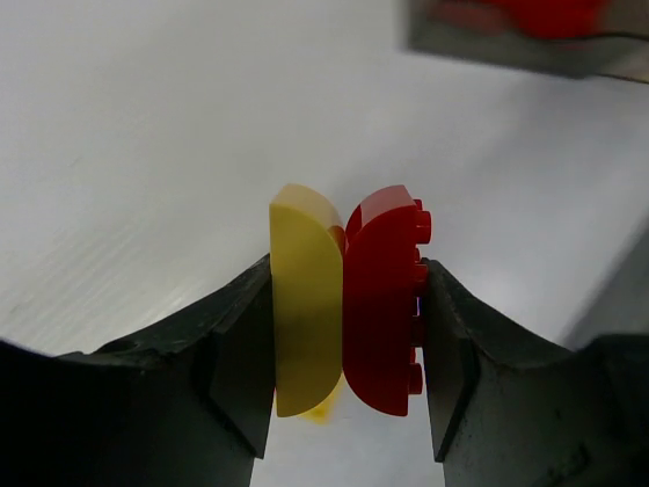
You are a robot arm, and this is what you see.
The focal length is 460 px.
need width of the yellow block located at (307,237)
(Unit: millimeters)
18 mm
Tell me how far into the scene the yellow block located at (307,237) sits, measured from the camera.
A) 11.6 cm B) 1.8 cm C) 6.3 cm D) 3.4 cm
A)
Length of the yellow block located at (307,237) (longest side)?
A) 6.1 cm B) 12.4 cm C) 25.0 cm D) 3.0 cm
A)
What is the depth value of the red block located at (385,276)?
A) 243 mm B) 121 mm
B)
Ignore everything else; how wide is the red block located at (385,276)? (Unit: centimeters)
2.0 cm
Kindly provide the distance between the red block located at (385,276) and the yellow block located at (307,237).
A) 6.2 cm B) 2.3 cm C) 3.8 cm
B)
